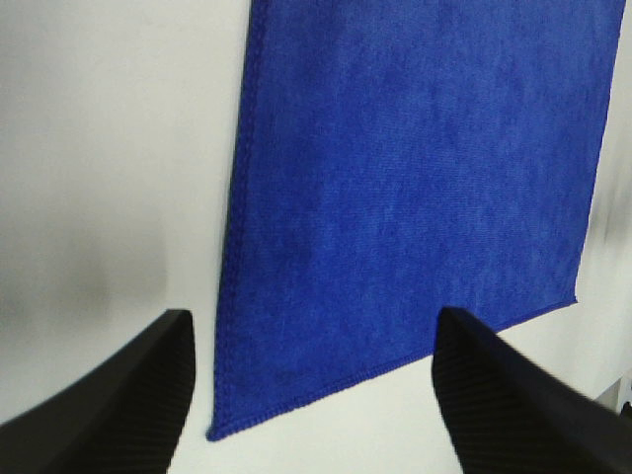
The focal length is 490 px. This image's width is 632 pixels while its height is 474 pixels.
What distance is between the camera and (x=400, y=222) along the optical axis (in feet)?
0.657

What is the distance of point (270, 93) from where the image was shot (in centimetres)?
14.5

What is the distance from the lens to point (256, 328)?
0.157 metres

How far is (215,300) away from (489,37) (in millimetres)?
175

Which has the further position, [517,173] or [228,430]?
[517,173]

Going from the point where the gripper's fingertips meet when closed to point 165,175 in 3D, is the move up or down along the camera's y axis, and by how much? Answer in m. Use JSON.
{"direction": "up", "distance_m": 0.042}

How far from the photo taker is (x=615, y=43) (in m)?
0.345

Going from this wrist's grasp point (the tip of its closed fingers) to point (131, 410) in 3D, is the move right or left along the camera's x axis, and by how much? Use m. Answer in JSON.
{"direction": "left", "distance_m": 0.030}

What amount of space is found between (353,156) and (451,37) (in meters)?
0.077

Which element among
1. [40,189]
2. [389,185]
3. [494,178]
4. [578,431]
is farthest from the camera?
[494,178]

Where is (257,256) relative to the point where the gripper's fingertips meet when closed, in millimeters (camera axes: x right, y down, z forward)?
(-18, -19, 31)

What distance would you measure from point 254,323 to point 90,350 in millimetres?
50

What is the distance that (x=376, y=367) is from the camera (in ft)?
0.674

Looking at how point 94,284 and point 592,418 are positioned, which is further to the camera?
point 94,284

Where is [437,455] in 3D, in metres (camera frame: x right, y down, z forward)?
(0.065, 0.126, 0.257)

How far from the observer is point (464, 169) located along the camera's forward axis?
0.752ft

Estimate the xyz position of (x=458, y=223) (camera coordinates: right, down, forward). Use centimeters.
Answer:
(6.9, 0.4, 23.5)

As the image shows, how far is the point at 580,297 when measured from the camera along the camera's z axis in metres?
0.386

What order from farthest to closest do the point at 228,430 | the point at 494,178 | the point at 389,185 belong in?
the point at 494,178, the point at 389,185, the point at 228,430

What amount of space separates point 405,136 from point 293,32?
0.219ft

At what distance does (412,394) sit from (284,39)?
0.167 meters

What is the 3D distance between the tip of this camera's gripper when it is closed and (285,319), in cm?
4.5

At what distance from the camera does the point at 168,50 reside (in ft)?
0.407

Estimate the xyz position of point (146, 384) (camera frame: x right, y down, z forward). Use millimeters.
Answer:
(-30, 31, 89)

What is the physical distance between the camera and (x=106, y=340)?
0.124 meters

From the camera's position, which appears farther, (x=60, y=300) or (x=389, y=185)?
(x=389, y=185)

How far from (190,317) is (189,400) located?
20mm
